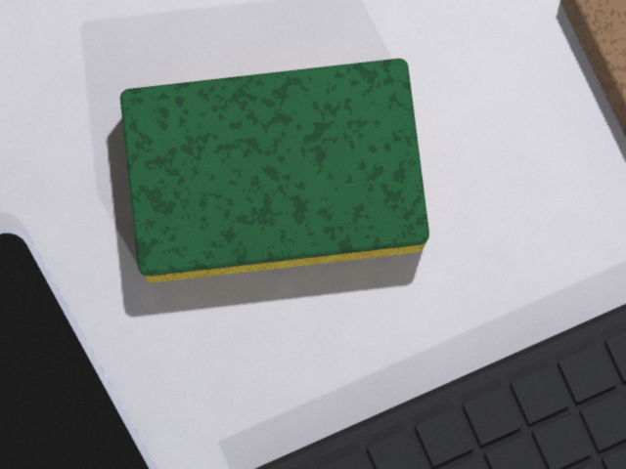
### What's the camera's distance to the sponge at (274, 170)? In centimeters, please.
It's roughly 65.5 cm from the lens.

### What's the camera's distance to point (169, 245)? In centimeters, please.
Maybe 65.2 cm.

### What's the camera depth reading for point (212, 407)? In centimeters, please.
Close to 67.3 cm.

### What's the as-the-crow-flies distance from point (244, 231) to point (169, 245)? In centimeters, please.
That's roughly 2.7 cm.

### how far between the sponge at (274, 170) and point (184, 144)
In centimeters, please.
It's about 3.4 cm.

### how far away is point (184, 144) from the camera in this shot
In centimeters, please.
Somewhere near 65.7 cm.

### Let me check the distance from point (6, 382) to point (212, 407). In centimeters, please.
Roughly 7.6 cm in a straight line.

